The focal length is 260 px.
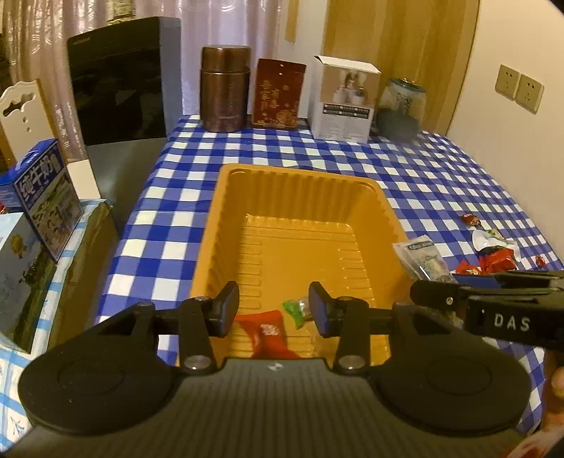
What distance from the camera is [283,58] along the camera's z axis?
100.9cm

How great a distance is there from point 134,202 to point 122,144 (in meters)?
0.235

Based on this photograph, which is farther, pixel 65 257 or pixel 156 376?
pixel 65 257

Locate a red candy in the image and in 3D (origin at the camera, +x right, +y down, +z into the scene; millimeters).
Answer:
[270,333], at (-3, 93, 206)

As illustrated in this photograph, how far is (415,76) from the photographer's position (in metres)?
0.612

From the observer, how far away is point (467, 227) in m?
0.390

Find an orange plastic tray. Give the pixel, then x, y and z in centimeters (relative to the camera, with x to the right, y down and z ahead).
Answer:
(303, 197), at (4.0, -3.3, 35.2)

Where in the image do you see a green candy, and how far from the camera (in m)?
(298, 310), 0.250 m

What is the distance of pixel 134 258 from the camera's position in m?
0.283

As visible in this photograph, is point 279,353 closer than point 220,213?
Yes

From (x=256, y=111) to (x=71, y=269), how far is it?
660 millimetres

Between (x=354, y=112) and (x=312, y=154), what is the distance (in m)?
0.151

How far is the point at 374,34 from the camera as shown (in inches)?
20.70

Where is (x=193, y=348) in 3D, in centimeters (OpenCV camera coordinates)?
(-2.3, 3.6, 6.5)

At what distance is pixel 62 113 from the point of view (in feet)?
4.022

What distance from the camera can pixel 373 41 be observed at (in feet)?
1.768

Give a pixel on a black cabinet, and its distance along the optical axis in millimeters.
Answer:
[120, 85], 594 millimeters

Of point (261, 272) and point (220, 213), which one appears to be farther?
point (261, 272)

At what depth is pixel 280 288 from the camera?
0.281m

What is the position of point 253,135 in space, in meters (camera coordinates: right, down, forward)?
(-0.045, -0.192, 0.561)

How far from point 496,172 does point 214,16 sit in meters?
1.462
